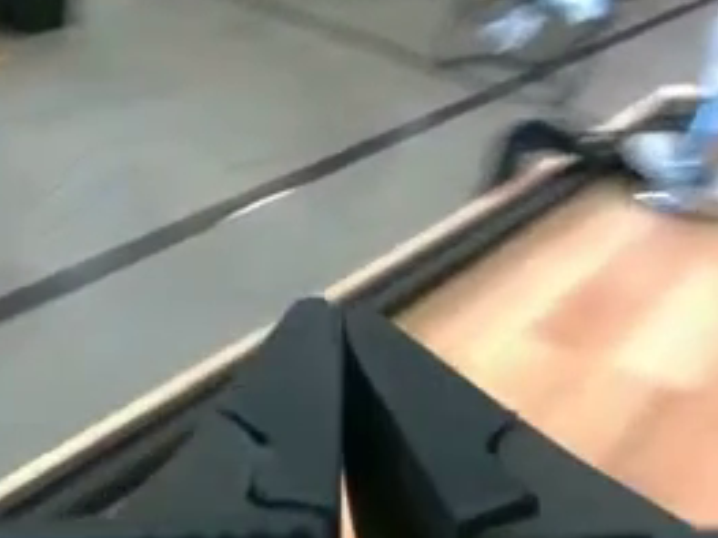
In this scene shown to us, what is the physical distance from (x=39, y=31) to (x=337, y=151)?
128.2 centimetres

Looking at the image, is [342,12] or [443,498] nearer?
[443,498]

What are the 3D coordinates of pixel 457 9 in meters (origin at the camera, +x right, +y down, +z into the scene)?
(0.420, -1.129, 3.812)

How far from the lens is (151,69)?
287.6 cm

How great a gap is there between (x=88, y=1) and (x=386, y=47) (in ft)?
3.931

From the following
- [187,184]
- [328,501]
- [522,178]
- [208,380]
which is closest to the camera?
[328,501]

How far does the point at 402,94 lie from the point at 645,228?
2.435 metres

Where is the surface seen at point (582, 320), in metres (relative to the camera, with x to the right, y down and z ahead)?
(0.125, 0.028, 0.523)

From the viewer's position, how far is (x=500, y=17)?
324.3 centimetres

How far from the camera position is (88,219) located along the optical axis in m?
2.050

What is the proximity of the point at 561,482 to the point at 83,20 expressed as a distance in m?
3.411

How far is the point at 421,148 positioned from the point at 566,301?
215.5 centimetres

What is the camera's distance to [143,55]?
296.3cm

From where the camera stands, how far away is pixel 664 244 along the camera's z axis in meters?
0.616

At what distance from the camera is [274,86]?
291.1 centimetres

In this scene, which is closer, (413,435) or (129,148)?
(413,435)

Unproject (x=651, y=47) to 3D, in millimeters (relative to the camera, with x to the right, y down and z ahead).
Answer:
(1147, -883, 3562)

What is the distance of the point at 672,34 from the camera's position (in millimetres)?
3729

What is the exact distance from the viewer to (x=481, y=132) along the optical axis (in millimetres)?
2824

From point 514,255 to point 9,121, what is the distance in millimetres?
2162

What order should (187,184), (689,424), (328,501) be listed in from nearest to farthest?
(328,501), (689,424), (187,184)

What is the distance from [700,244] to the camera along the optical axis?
624 millimetres

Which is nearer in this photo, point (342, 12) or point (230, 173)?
point (230, 173)
